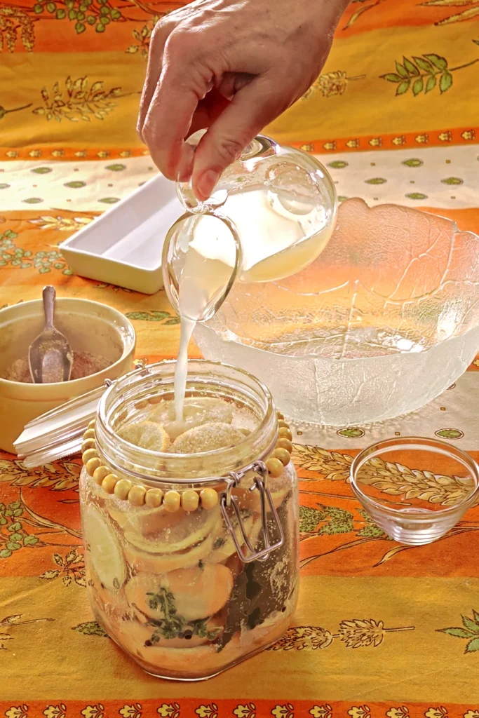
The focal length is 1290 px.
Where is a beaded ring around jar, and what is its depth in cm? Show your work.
Pixel: (173, 496)
Edge pixels: (95, 483), (288, 463)
Span in the image = √((288 - 95)² + (483 - 463)²) = 194 px
Real span ≈ 10.3 cm
Distance from the camera = focal length · real span / span in the image = 1290 · 10.3 / 194 = 68.5 cm
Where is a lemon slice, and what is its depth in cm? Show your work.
Pixel: (181, 592)
Edge pixels: (126, 597), (231, 587)
Span in the image = √((231 - 126)² + (597 - 587)²) = 105 px
Real span ≈ 5.5 cm
Distance from the camera = focal length · real span / span in the image = 1290 · 5.5 / 105 = 67.6 cm
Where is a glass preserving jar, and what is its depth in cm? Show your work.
Pixel: (189, 526)
Edge pixels: (174, 362), (196, 679)
Span in the image = √((196 - 174)² + (679 - 362)²) = 318 px
Real span ≈ 17.0 cm
Distance from the camera = focal length · real span / span in the image = 1290 · 17.0 / 318 = 69.0 cm
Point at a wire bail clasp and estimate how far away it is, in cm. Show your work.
Pixel: (265, 530)
Edge pixels: (252, 465), (259, 560)
Span in the image = √((259 - 252)² + (560 - 465)²) = 95 px
Real span ≈ 5.0 cm
Distance from the camera = focal length · real span / span in the image = 1290 · 5.0 / 95 = 67.9 cm
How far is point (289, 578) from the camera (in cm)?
72.5
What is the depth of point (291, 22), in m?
0.795
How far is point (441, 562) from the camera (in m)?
0.794
